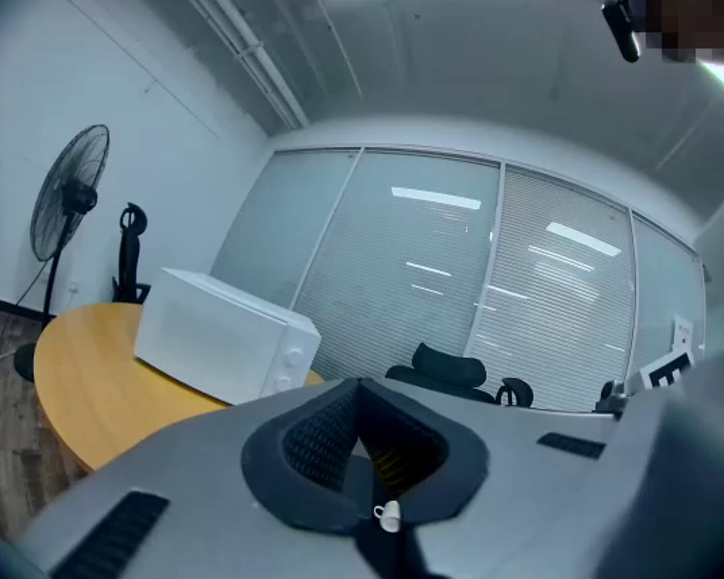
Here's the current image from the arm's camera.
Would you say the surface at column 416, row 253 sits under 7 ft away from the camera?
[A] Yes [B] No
[A] Yes
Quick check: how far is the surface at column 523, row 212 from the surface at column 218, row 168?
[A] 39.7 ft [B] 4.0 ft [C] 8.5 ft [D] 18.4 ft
[C] 8.5 ft
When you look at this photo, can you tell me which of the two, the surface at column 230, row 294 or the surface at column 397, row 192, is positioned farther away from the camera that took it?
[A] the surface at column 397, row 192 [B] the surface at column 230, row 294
[A] the surface at column 397, row 192
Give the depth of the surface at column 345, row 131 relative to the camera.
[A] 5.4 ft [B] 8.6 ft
[A] 5.4 ft
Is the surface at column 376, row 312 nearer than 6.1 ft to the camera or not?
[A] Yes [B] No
[A] Yes
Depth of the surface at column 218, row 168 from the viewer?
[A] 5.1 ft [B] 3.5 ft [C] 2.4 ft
[A] 5.1 ft
